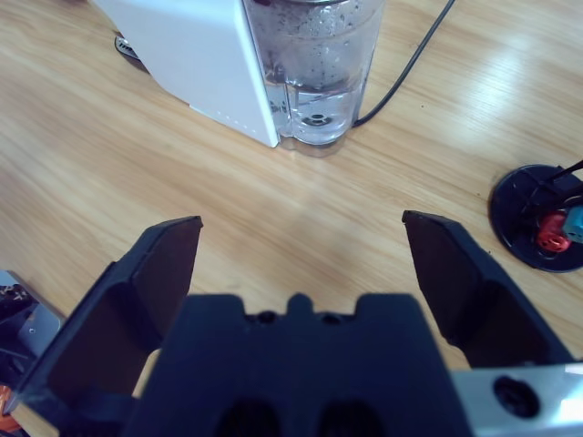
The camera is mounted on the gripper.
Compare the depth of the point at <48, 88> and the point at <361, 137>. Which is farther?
The point at <48, 88>
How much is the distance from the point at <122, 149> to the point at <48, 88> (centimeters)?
17.0 centimetres
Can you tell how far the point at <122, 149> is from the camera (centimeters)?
32.5 centimetres
